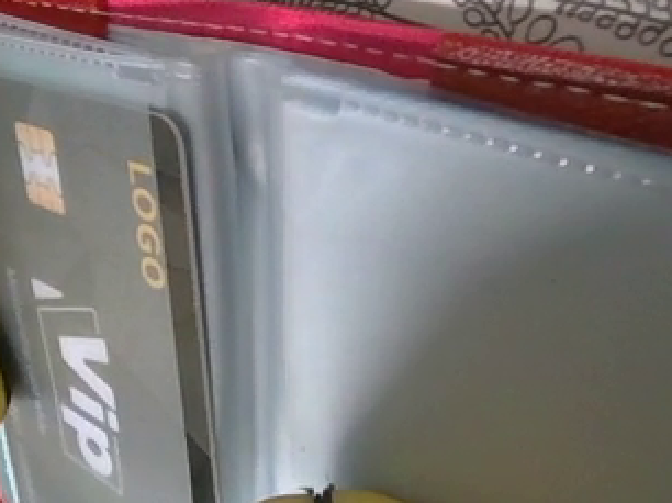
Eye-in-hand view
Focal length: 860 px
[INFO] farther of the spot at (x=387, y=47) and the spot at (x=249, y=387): spot at (x=249, y=387)
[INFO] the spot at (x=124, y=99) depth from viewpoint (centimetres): 9.0
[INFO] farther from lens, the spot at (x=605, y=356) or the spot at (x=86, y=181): spot at (x=86, y=181)
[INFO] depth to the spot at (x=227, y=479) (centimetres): 10.5
